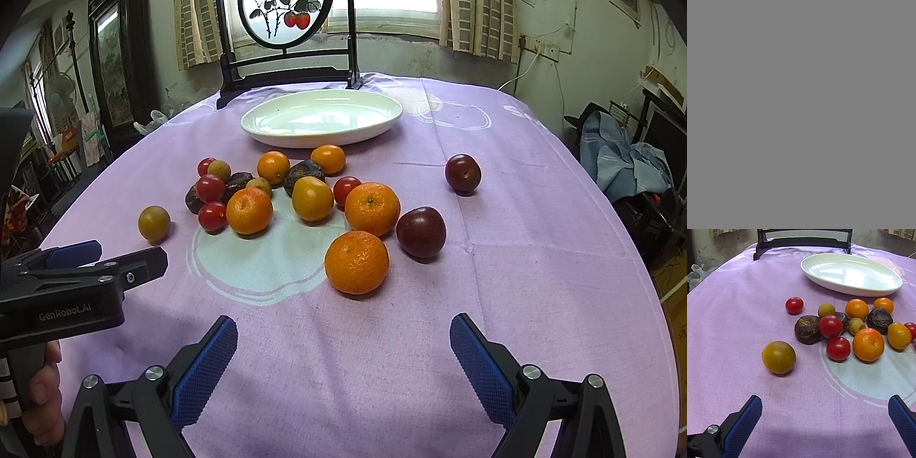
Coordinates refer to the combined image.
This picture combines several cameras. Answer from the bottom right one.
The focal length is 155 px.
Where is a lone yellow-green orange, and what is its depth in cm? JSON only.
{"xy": [778, 357], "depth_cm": 16.2}
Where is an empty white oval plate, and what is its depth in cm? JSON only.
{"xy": [852, 275], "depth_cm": 36.3}
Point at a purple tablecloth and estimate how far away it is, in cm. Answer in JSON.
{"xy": [701, 329], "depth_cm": 22.0}
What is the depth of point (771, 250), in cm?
51.5
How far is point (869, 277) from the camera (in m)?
0.36
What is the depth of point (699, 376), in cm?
16.6
